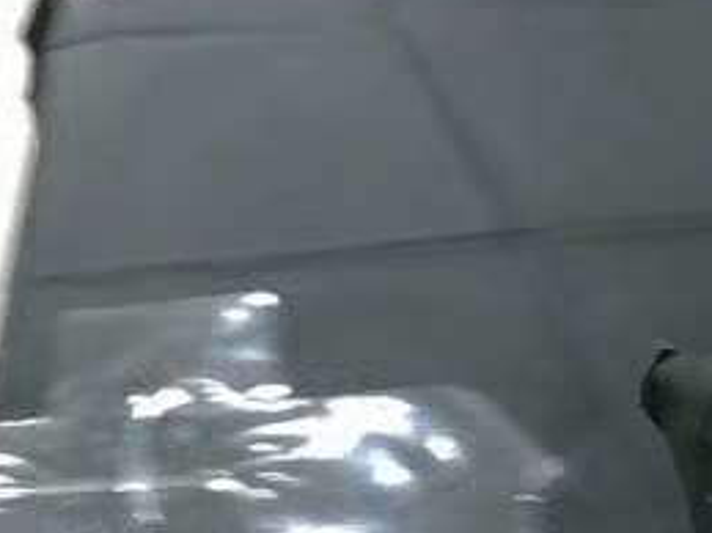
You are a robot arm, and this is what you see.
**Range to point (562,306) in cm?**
30.4

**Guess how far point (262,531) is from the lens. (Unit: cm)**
23.1

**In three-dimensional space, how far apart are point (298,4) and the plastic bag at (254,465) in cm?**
31.9

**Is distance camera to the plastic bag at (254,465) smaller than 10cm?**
no

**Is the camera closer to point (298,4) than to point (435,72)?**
no

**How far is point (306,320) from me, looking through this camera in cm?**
30.0

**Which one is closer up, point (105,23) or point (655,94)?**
point (655,94)

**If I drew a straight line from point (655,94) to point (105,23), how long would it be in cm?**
24.2

